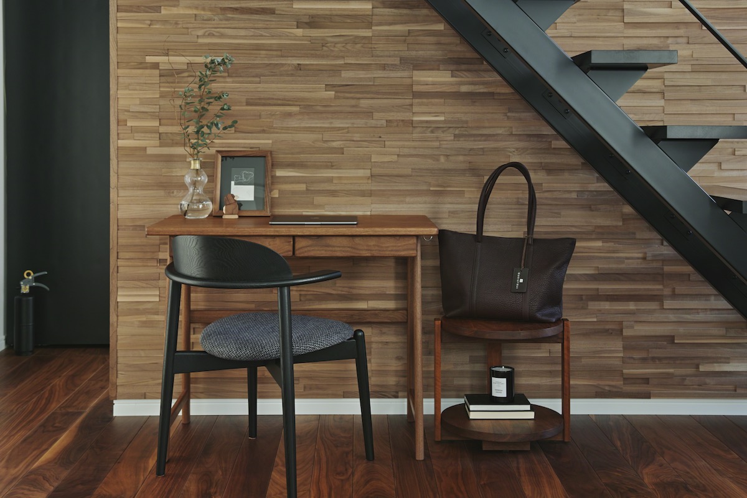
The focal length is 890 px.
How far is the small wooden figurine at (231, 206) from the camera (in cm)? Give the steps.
Opposite edges: (231, 193), (230, 218)
Actual size ≈ 8.6 cm
Apparent size = √((231 − 230)² + (218 − 193)²) = 25 px
Distance = focal length × actual size / apparent size = 890 × 8.6 / 25 = 306.2 cm
